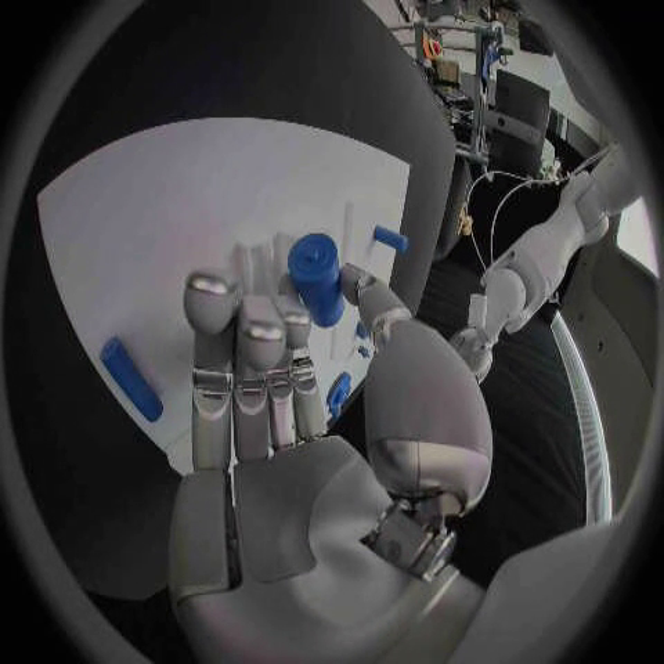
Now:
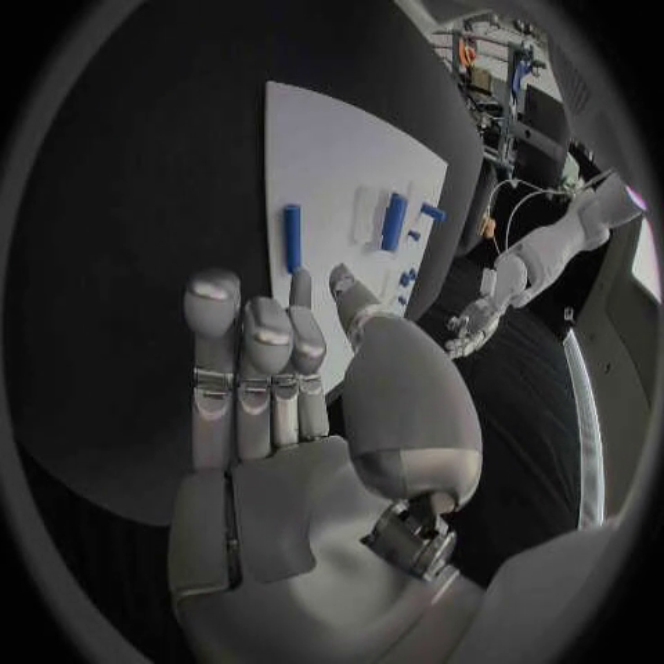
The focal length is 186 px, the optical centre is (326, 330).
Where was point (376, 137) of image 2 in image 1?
[258, 154]
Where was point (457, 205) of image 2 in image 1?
[429, 214]
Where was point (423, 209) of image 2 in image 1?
[380, 237]
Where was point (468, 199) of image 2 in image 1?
[442, 204]
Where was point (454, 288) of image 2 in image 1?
[435, 292]
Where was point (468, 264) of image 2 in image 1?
[448, 263]
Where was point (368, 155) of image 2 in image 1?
[245, 191]
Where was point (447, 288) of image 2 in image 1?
[428, 294]
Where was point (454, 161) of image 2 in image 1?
[420, 161]
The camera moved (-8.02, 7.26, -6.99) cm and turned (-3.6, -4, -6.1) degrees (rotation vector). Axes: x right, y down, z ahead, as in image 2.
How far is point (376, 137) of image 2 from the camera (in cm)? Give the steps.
In image 1: (258, 154)
Lens distortion: too large to triangulate
Estimated depth ≈ 15.6 cm
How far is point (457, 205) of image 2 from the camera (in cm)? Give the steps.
In image 1: (429, 214)
Lens distortion: too large to triangulate
Estimated depth ≈ 41.7 cm
